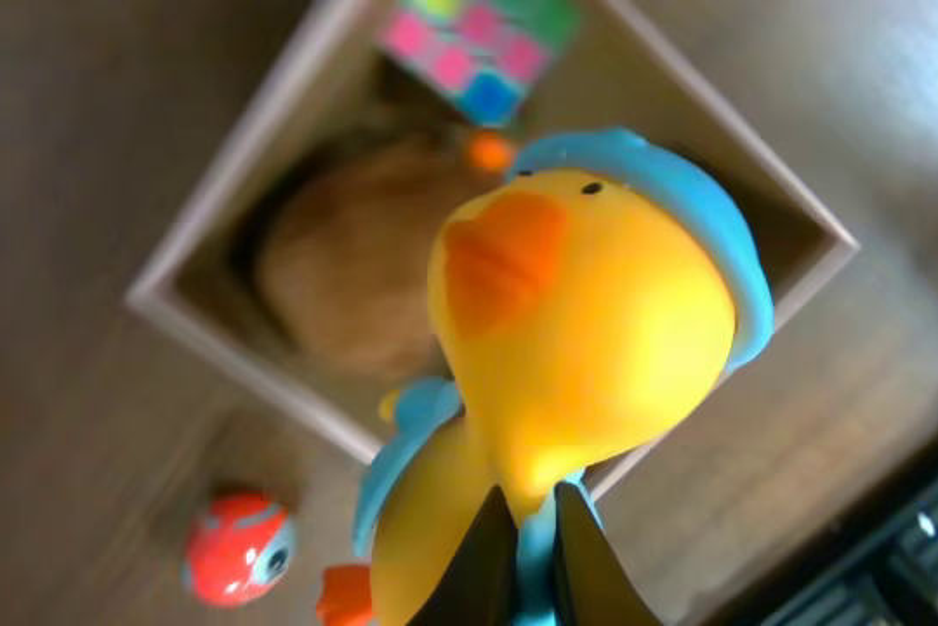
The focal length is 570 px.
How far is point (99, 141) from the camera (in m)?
0.286
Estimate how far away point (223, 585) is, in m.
0.310
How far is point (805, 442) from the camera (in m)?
0.345
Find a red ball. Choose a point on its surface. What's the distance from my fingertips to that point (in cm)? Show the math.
Where the fingertips would meet: pixel (533, 513), depth ≈ 9.5 cm
Red ball: pixel (244, 532), depth ≈ 31.6 cm
Ahead = object depth - fingertip depth = 31.6 - 9.5 = 22.1 cm
Right of the fingertips ≈ -16.6 cm
Down from the fingertips ≈ 9.0 cm
Straight-line distance = sqrt(ahead^2 + right^2 + down^2) = sqrt(22.1^2 + (-16.6)^2 + 9.0^2) = 29.1 cm
